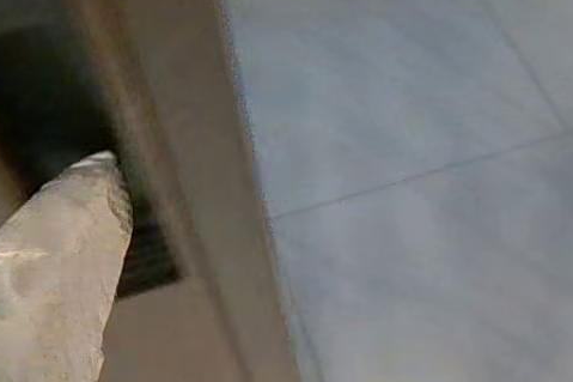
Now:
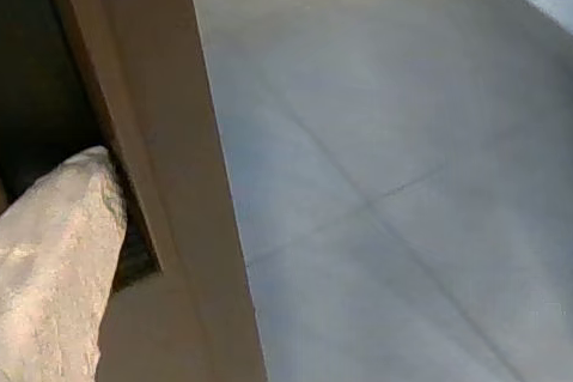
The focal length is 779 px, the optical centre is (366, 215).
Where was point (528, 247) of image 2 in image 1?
out of view
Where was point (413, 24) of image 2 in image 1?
out of view
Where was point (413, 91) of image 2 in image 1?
out of view
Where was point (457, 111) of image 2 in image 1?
out of view
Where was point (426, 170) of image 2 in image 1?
out of view
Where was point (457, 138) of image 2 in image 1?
out of view
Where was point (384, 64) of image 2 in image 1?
out of view
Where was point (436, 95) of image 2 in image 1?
out of view
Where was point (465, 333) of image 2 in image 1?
out of view
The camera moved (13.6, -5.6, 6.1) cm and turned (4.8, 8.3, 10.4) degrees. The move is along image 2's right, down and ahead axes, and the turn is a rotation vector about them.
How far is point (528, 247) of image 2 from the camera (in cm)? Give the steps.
Match in image 1: out of view, so can't triangulate
Depth by eye ≈ 135.4 cm
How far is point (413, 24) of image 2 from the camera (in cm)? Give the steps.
Match in image 1: out of view, so can't triangulate
Depth by eye ≈ 169.9 cm
